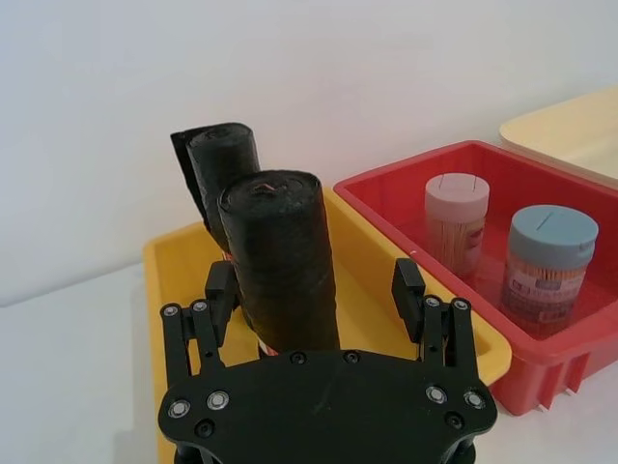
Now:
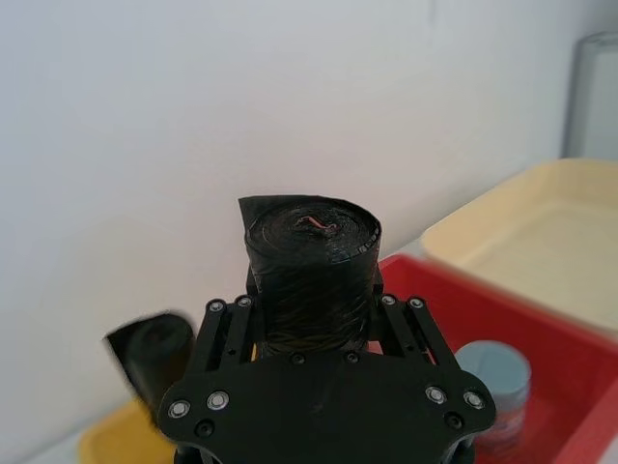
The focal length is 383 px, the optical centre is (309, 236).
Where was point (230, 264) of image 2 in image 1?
[295, 131]
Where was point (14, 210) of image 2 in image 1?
[102, 32]
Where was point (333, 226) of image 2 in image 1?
moved
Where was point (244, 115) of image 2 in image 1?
out of view
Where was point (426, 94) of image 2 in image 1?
out of view
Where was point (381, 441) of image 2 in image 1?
on the gripper
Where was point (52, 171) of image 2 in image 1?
out of view
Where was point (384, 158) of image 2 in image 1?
[474, 44]
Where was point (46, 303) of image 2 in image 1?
[126, 133]
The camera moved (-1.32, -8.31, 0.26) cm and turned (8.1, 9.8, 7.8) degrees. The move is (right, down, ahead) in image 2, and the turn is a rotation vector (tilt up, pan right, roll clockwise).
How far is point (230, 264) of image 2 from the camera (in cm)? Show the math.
Match in image 1: (295, 131)
Lens distortion: small
With the camera's turn undone = (295, 131) rotated by (-8.1, -9.8, -7.8) degrees = (219, 193)
Shift in y = 193 − 264 = -71 px
Pixels from centre = 193 − 236 = -43 px
Depth = (focal length × move down − pixels from centre × move ahead) ÷ shift = (383 × (-8.31) − (-43) × 0.26) ÷ (-71) = (-3182.73 − (-11.18)) ÷ (-71) = -3171.55 ÷ (-71) = 44.7 cm
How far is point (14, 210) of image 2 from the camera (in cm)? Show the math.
Match in image 1: (102, 32)
Lens distortion: small
With the camera's turn undone = (102, 32) rotated by (-8.1, -9.8, -7.8) degrees = (0, 113)
Shift in y = 113 − 210 = -97 px
Pixels from centre = 113 − 236 = -123 px
Depth = (focal length × move down − pixels from centre × move ahead) ÷ shift = (383 × (-8.31) − (-123) × 0.26) ÷ (-97) = (-3182.73 − (-31.98)) ÷ (-97) = -3150.75 ÷ (-97) = 32.5 cm
